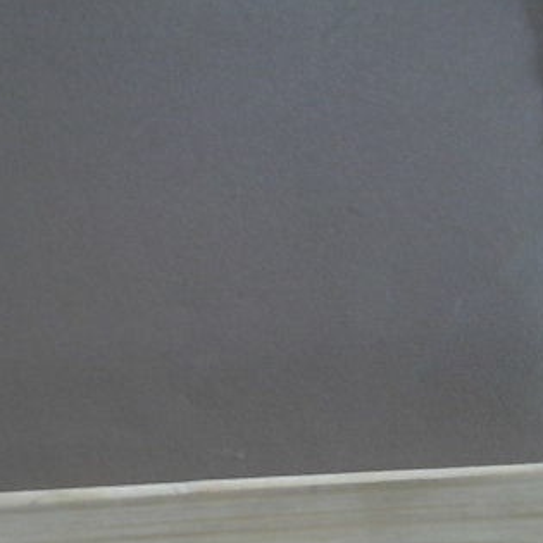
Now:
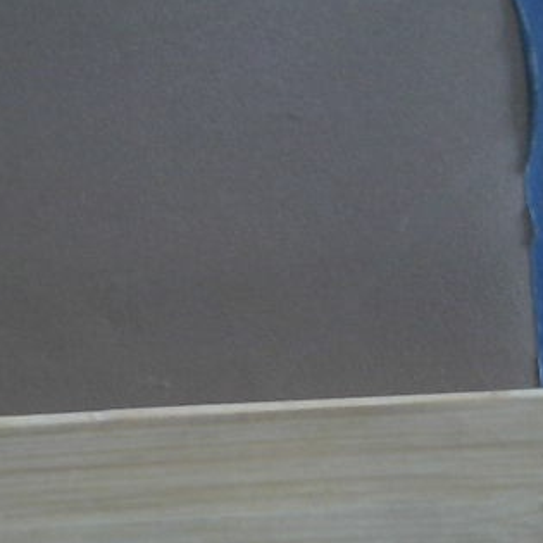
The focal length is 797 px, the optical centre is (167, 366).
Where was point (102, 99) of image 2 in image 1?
[179, 197]
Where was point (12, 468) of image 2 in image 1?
[106, 535]
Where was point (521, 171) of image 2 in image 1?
out of view
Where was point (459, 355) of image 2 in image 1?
[512, 428]
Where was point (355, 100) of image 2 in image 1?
[410, 194]
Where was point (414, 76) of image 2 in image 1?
[464, 171]
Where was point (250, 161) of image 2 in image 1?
[314, 250]
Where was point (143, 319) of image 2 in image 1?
[219, 396]
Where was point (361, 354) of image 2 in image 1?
[420, 427]
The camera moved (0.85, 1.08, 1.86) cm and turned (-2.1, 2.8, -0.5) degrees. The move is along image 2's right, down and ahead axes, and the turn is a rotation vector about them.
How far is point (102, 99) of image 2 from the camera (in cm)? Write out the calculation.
In image 1: (179, 197)
Lens distortion: small
Without the rotation = (179, 197) rotated by (2.1, -2.8, 0.5) degrees = (142, 166)
Shift in y = 166 - 99 = 67 px
Pixels from centre = 166 - 366 = -200 px
Depth = (focal length × move down - pixels from centre × move ahead) / shift = (797 × 1.08 - (-200) × 1.86) / 67 = (860.76 - (-372)) / 67 = 1232.76 / 67 = 18.4 cm
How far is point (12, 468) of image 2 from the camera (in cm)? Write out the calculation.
In image 1: (106, 535)
Lens distortion: small
Without the rotation = (106, 535) rotated by (2.1, -2.8, 0.5) degrees = (66, 505)
Shift in x = 66 - 12 = 54 px
Pixels from centre = 66 - 167 = -101 px
Depth = (focal length × move right - pixels from centre × move ahead) / shift = (797 × 0.85 - (-101) × 1.86) / 54 = (677.45 - (-187.86)) / 54 = 865.31 / 54 = 16.0 cm
